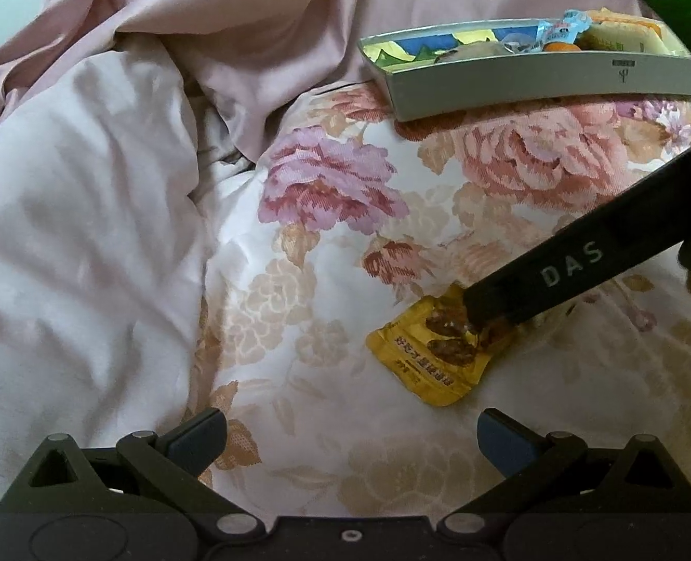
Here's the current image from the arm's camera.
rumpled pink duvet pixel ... (61, 219)
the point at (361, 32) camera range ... 17.8 inches
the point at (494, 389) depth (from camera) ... 6.6 inches
